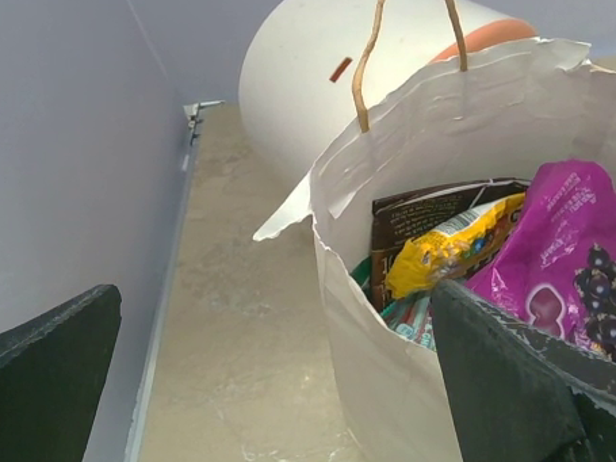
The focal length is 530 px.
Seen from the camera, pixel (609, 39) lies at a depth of 0.667m.
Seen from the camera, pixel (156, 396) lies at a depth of 0.540m.
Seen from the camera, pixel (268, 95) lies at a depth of 0.446m.
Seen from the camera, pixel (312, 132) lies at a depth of 0.409m.
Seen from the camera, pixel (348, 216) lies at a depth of 0.319m.
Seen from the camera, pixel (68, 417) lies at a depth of 0.116m.
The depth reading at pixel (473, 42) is 0.371m.
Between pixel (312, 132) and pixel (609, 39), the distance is 0.496m.
